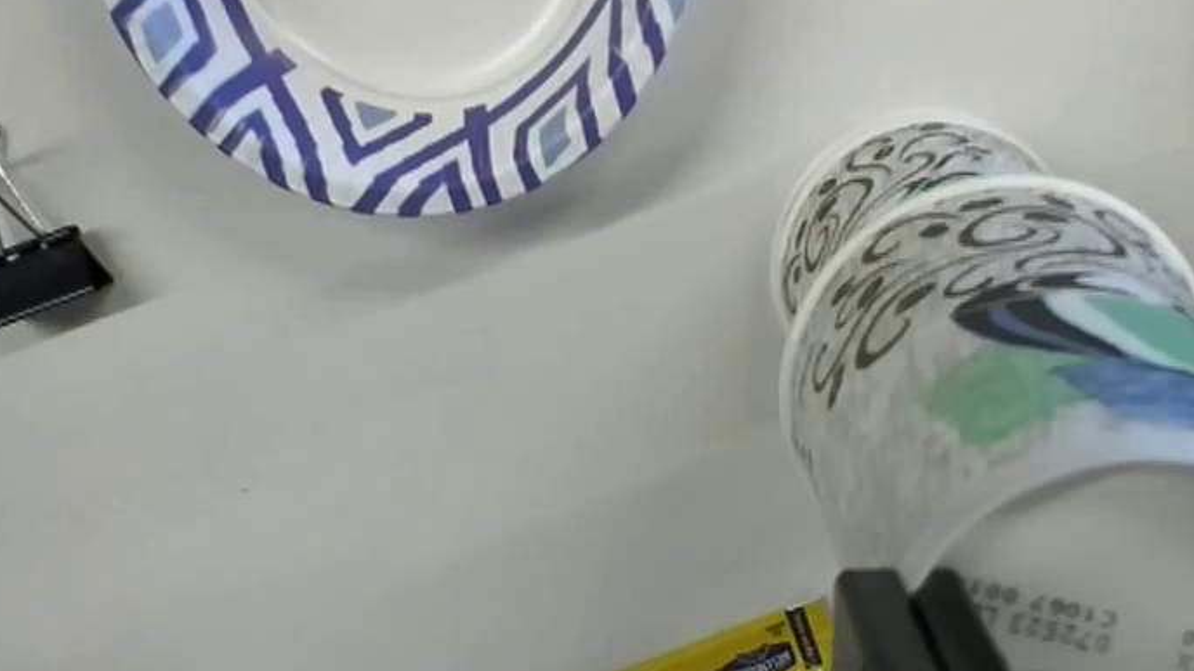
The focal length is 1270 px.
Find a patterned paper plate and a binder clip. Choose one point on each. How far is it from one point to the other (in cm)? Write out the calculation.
Patterned paper plate: pixel (394, 25), depth ~ 35.1 cm
Binder clip: pixel (39, 271), depth ~ 36.7 cm
Gap in the image plane ~ 12.5 cm
Depth gap = 36.7 - 35.1 = 1.6 cm
Total distance = sqrt(gap in the image plane**2 + depth gap**2) = sqrt(12.5**2 + 1.6**2) = 12.6 cm
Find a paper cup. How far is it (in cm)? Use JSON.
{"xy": [1026, 432], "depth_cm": 17.3}
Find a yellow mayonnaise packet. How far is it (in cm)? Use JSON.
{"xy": [764, 652], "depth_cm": 43.5}
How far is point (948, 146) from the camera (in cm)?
34.2
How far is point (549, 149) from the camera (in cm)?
33.4
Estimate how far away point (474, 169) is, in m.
0.337
